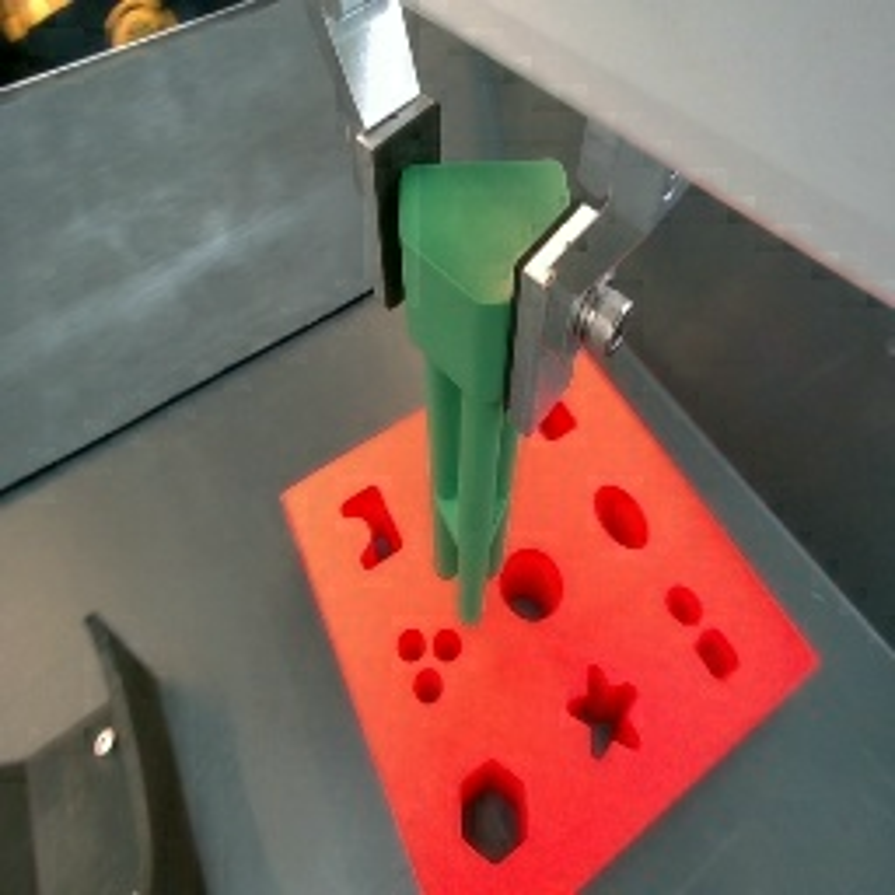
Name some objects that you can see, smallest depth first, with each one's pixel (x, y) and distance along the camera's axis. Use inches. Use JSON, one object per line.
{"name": "red board with holes", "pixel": [624, 645], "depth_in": 11.8}
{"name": "black plastic bracket", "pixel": [99, 809], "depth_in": 12.1}

